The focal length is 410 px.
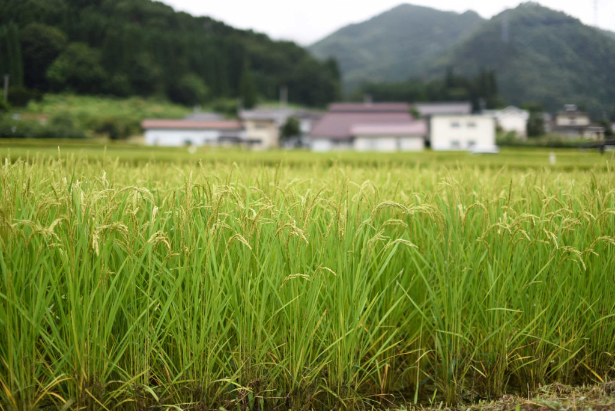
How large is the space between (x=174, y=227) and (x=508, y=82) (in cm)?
827

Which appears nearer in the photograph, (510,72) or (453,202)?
(453,202)

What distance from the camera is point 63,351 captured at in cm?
189

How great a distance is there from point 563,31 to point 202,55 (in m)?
17.5

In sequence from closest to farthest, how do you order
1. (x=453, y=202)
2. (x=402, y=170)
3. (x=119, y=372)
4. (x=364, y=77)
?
(x=119, y=372) → (x=453, y=202) → (x=402, y=170) → (x=364, y=77)

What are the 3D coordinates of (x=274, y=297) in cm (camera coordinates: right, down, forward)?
(-16, 45, 197)

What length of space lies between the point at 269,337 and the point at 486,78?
182 ft

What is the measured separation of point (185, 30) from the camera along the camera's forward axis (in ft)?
39.9

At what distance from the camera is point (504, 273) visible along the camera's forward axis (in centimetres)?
233

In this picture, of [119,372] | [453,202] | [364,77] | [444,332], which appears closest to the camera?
[119,372]

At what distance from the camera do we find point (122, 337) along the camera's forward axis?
191 cm

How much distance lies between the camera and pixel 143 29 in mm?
9039

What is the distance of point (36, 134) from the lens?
255 inches

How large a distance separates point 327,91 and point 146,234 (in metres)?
81.0

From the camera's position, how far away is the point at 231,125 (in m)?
52.1

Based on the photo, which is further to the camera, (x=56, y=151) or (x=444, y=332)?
(x=56, y=151)

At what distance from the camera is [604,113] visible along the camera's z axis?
558 centimetres

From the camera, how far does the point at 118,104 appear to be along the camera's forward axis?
9094 mm

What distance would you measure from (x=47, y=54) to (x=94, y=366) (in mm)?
5672

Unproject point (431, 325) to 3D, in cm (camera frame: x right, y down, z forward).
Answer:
(71, 69, 234)

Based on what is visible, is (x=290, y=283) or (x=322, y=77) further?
(x=322, y=77)

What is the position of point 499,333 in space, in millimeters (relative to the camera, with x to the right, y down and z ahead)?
(1058, 705, 2240)

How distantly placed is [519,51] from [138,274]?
725 centimetres
